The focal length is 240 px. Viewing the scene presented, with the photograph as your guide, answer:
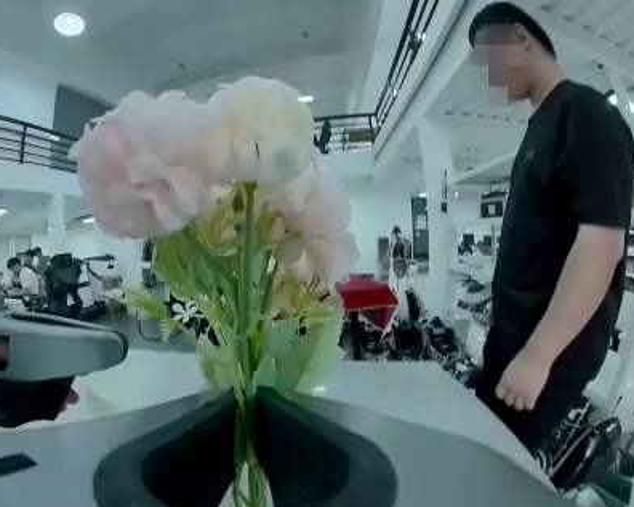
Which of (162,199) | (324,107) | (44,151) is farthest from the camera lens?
(324,107)

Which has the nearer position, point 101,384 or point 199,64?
point 101,384

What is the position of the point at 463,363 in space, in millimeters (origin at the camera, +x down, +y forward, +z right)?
(824, 1739, 1186)

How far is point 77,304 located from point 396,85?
19.417ft

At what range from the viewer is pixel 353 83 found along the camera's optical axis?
6.209 meters

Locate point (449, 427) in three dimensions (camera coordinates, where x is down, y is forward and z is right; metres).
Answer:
(0.291, 0.355, 0.247)

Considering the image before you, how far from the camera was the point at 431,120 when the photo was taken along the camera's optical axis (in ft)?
8.311

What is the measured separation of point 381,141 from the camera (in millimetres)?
4087

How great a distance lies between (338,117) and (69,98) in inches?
246.02

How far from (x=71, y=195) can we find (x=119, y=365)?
503.9 cm

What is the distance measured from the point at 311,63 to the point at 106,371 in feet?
25.293

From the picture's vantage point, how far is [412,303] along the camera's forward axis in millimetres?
2799

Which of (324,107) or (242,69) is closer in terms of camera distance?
(242,69)

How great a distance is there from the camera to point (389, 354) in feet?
6.735

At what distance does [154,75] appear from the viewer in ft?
15.537

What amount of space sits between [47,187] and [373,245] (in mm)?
6964

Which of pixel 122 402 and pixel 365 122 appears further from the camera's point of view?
pixel 365 122

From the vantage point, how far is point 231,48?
186.98 inches

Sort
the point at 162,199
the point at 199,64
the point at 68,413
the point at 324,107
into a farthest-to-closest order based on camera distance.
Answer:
the point at 324,107 → the point at 199,64 → the point at 68,413 → the point at 162,199

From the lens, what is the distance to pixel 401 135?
3.263m

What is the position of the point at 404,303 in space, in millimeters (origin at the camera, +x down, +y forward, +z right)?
(568, 2860, 1042)

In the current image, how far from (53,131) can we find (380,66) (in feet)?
23.250

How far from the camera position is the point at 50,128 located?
2616 mm
